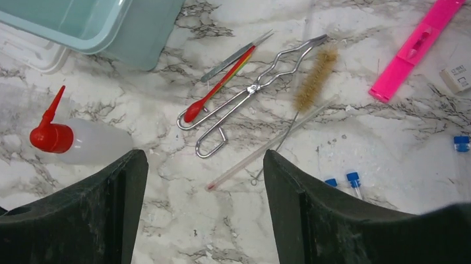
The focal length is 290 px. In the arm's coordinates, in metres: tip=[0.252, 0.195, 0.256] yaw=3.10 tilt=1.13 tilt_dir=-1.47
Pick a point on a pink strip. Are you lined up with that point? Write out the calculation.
Pink strip: pixel (444, 9)
Where the gripper would land if lowered straight down: (262, 176)
Offset right in the picture ≈ 0.227 m
Offset up in the picture ≈ 0.192 m
Picture right, in the arm's axes = (cos(yaw), sin(yaw)) = (cos(3.10), sin(3.10)) = (-0.999, 0.042)
Picture up, in the arm's axes = (-sin(yaw), cos(yaw)) = (-0.042, -0.999)
Move = offset right · picture right + offset up · picture up = 0.227 · (-0.999, 0.042) + 0.192 · (-0.042, -0.999) = (-0.235, -0.182) m
Goal = tip + move = (0.252, 0.195) + (-0.235, -0.182) = (0.017, 0.013) m
Distance to move = √((-0.235)² + (-0.182)²) = 0.297 m
Lined up (within 0.02 m)? 0.297 ≥ 0.02, so no
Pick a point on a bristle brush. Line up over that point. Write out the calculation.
Bristle brush: pixel (328, 55)
Where the gripper would land if lowered straight down: (262, 176)
Offset right in the picture ≈ 0.094 m
Offset up in the picture ≈ 0.155 m
Picture right, in the arm's axes = (cos(yaw), sin(yaw)) = (cos(3.10), sin(3.10)) = (-0.999, 0.042)
Picture up, in the arm's axes = (-sin(yaw), cos(yaw)) = (-0.042, -0.999)
Move = offset right · picture right + offset up · picture up = 0.094 · (-0.999, 0.042) + 0.155 · (-0.042, -0.999) = (-0.100, -0.151) m
Goal = tip + move = (0.252, 0.195) + (-0.100, -0.151) = (0.152, 0.044) m
Distance to move = √((-0.100)² + (-0.151)²) = 0.181 m
Lined up before the move (within 0.02 m)? 0.181 ≥ 0.02, so no
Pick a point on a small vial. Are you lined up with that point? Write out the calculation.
Small vial: pixel (353, 178)
Where the gripper would land if lowered straight down: (262, 176)
Offset right in the picture ≈ 0.106 m
Offset up in the picture ≈ -0.005 m
Picture right, in the arm's axes = (cos(yaw), sin(yaw)) = (cos(3.10), sin(3.10)) = (-0.999, 0.042)
Picture up, in the arm's axes = (-sin(yaw), cos(yaw)) = (-0.042, -0.999)
Move = offset right · picture right + offset up · picture up = 0.106 · (-0.999, 0.042) + (-0.005) · (-0.042, -0.999) = (-0.106, 0.009) m
Goal = tip + move = (0.252, 0.195) + (-0.106, 0.009) = (0.146, 0.204) m
Distance to move = √((-0.106)² + 0.009²) = 0.106 m
Lined up (within 0.02 m)? 0.106 ≥ 0.02, so no
